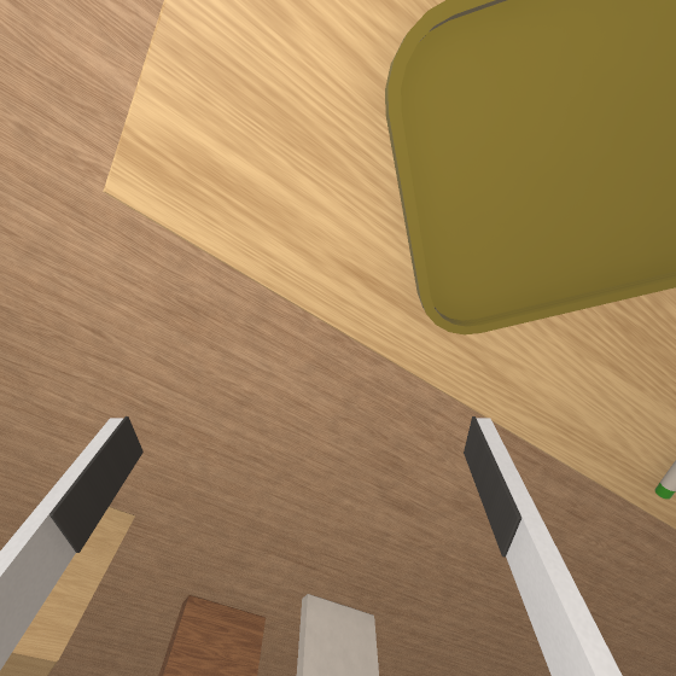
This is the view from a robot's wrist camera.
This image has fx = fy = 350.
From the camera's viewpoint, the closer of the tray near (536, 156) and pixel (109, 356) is the tray near (536, 156).
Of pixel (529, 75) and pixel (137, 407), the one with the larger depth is pixel (137, 407).
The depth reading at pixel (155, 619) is 75in.
